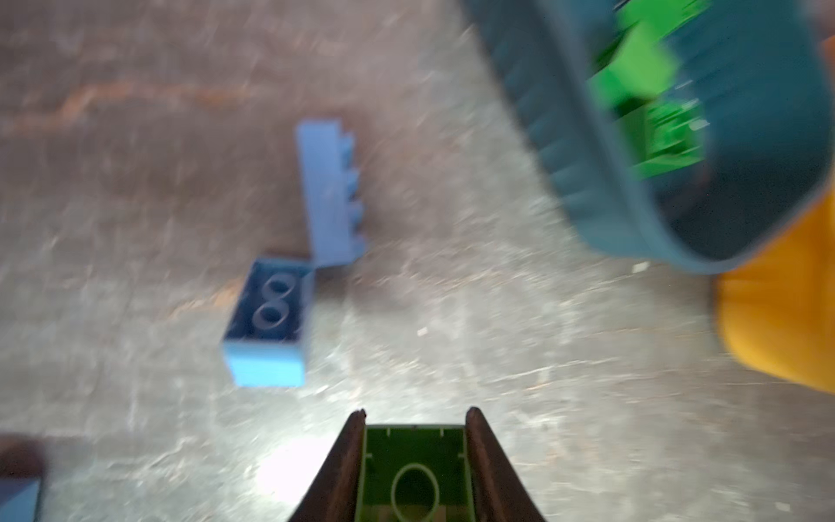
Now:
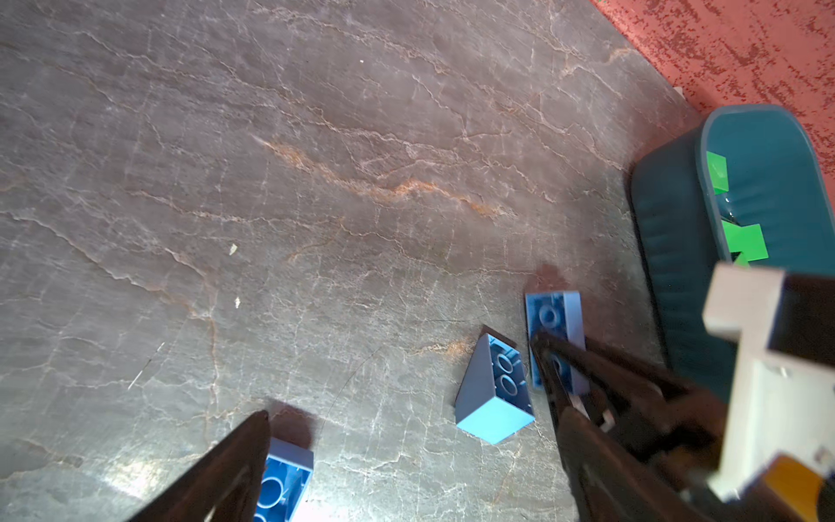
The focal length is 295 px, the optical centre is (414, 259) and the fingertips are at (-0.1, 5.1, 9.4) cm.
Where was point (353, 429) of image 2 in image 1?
[103, 434]
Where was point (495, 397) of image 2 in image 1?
[230, 341]
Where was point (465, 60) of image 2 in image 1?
out of view
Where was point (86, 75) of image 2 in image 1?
out of view
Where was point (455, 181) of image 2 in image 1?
[160, 69]
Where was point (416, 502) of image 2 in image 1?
[222, 485]
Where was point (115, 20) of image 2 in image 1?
out of view
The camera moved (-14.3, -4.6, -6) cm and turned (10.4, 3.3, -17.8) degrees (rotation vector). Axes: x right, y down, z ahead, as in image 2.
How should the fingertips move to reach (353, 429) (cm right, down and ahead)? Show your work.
Match in image 1: (103, 434)
Lens distortion: small
With the camera's turn undone = (103, 434) rotated by (-10.4, -3.3, 17.8) degrees = (-29, 399)
Parallax in x = -29 - 353 = -382 px
Pixels from centre = -29 - 414 = -443 px
Depth = (focal length · move right - pixels from centre · move ahead) / parallax = (295 · (-14.3) - (-443) · (-6)) / (-382) = (-4218.5 - 2658) / (-382) = -6876.5 / (-382) = 18.0 cm
Right of the camera ≈ -3.7 cm
Down from the camera ≈ 9.8 cm
From the fingertips = (right, down, depth) - fingertips = (-3.7, 9.8, 18.0) - (-0.1, 5.1, 9.4) = (-3.6, 4.7, 8.6) cm
Is that point where the fingertips would close? no
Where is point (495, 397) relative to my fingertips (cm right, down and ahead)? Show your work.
Match in image 1: (230, 341)
Lens distortion: small
With the camera's turn undone = (230, 341) rotated by (-10.4, -3.3, 17.8) degrees = (168, 335)
Parallax in x = 168 - 495 = -327 px
Pixels from centre = 168 - 414 = -246 px
Depth = (focal length · move right - pixels from centre · move ahead) / parallax = (295 · (-14.3) - (-246) · (-6)) / (-327) = (-4218.5 - 1476) / (-327) = -5694.5 / (-327) = 17.4 cm
Right of the camera ≈ 4.8 cm
Down from the camera ≈ 7.6 cm
From the fingertips = (right, down, depth) - fingertips = (4.8, 7.6, 17.4) - (-0.1, 5.1, 9.4) = (4.9, 2.5, 8.0) cm
Is that point where the fingertips would close? no
